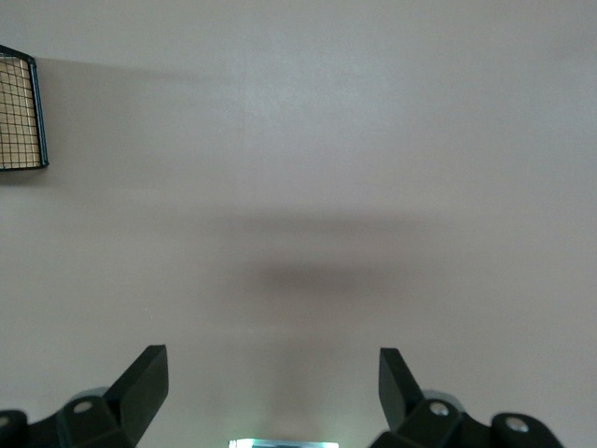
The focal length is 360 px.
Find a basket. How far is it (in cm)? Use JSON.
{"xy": [23, 112], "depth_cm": 50.4}
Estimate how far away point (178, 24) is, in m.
0.50
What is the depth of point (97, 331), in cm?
59.6
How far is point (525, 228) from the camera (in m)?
0.55
